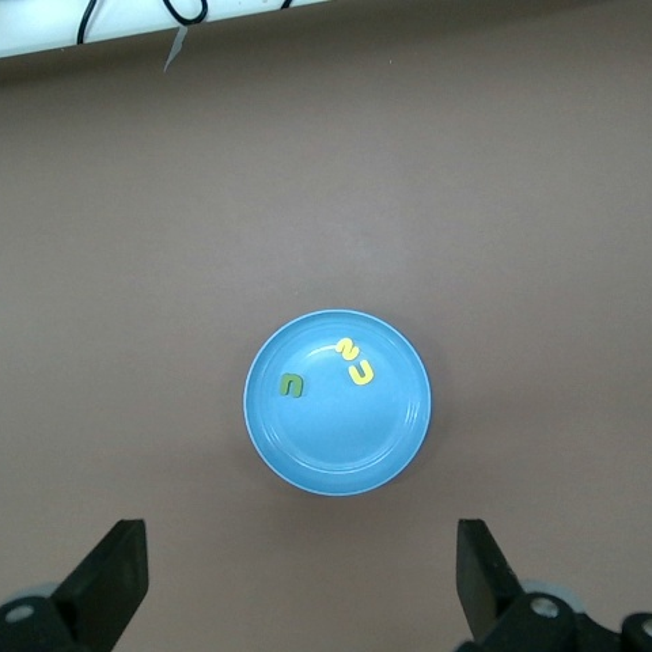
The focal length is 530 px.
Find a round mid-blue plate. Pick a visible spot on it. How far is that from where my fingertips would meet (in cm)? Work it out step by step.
Where the fingertips would meet: at (304, 531), depth ≈ 16.4 cm
Round mid-blue plate: at (337, 404), depth ≈ 57.3 cm
Forward = object depth − fingertip depth = 57.3 − 16.4 = 40.9 cm
Right of the fingertips ≈ 1.1 cm
Down from the fingertips ≈ 1.6 cm
Distance = √(forward² + right² + down²) = √(40.9² + 1.1² + 1.6²) = 40.9 cm
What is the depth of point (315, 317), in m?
0.556
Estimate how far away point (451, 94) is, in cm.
57.0
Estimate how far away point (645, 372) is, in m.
0.573
